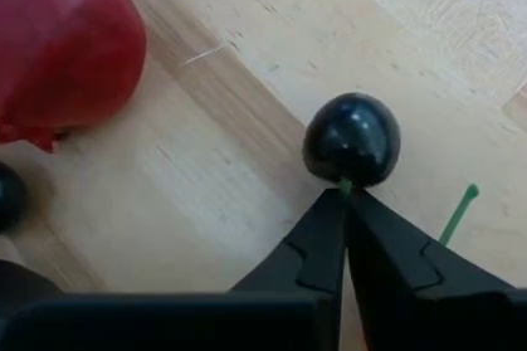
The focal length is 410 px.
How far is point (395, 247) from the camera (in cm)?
7.2
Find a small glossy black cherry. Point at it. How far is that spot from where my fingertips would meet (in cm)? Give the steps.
Where the fingertips would meet: pixel (352, 211), depth ≈ 10.9 cm
Small glossy black cherry: pixel (351, 137), depth ≈ 10.1 cm
Ahead = object depth - fingertip depth = 10.1 - 10.9 = -0.8 cm
Right of the fingertips ≈ -0.1 cm
Down from the fingertips ≈ -2.0 cm
Distance = √(ahead² + right² + down²) = √((-0.8)² + (-0.1)² + (-2.0)²) = 2.2 cm
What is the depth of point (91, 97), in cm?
10.7
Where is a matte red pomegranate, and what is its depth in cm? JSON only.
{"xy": [39, 37], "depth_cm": 9.2}
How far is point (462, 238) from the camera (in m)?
0.108
